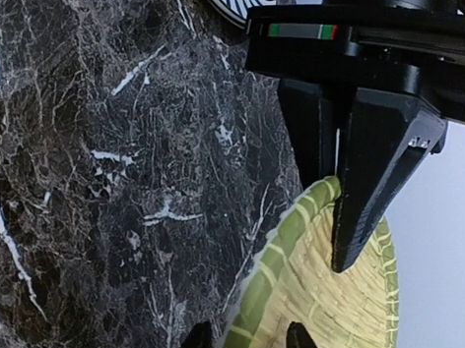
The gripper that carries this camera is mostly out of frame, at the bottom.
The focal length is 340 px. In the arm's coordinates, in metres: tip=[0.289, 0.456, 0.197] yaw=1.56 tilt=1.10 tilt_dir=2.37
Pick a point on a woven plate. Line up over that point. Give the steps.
Woven plate: pixel (348, 309)
Spot straight below the gripper: (44, 280)
Offset right in the picture ≈ 0.074 m
Offset up in the picture ≈ -0.003 m
Picture right, in the arm's axes = (cos(yaw), sin(yaw)) = (cos(1.56), sin(1.56)) = (0.011, 1.000)
Picture up, in the arm's axes = (-sin(yaw), cos(yaw)) = (-1.000, 0.011)
Move = offset right × picture right + offset up × picture up = 0.074 × (0.011, 1.000) + (-0.003) × (-1.000, 0.011) = (0.004, 0.074) m
New position = tip + move = (0.289, 0.456) + (0.004, 0.074) = (0.293, 0.530) m
Length of the move = √(0.004² + 0.074²) = 0.074 m
Lined up already (within 0.02 m)? 0.074 ≥ 0.02, so no
